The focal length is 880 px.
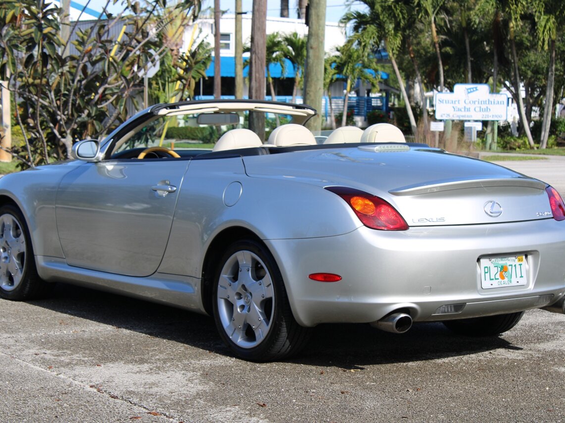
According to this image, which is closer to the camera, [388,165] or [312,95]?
[388,165]

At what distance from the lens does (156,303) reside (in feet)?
20.3

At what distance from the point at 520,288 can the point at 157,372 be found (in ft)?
6.50

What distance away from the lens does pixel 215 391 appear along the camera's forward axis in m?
4.31

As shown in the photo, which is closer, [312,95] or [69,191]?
[69,191]

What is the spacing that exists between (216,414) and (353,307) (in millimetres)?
938

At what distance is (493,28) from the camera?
37.2m

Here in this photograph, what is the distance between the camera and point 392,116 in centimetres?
4907

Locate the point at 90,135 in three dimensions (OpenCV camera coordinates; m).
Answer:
(-2.74, -1.09, 12.50)

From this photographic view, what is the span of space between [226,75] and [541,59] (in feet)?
56.4

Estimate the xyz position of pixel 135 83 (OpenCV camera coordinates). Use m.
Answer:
(-2.16, -1.88, 12.85)

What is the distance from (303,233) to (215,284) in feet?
2.64

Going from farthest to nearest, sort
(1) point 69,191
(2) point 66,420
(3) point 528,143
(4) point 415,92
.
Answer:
1. (4) point 415,92
2. (3) point 528,143
3. (1) point 69,191
4. (2) point 66,420

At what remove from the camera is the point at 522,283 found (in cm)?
469

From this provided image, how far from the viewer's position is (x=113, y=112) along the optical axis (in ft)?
43.0

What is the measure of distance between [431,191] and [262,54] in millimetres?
13302

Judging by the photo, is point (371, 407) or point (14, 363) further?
point (14, 363)

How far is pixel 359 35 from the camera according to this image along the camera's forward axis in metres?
35.0

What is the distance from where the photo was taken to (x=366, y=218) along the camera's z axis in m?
4.41

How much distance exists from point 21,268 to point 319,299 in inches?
120

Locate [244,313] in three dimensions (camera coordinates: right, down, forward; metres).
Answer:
(-0.21, 0.58, 4.91)

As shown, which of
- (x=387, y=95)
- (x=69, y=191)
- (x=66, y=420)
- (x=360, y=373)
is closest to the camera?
(x=66, y=420)

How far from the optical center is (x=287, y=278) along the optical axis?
459 centimetres
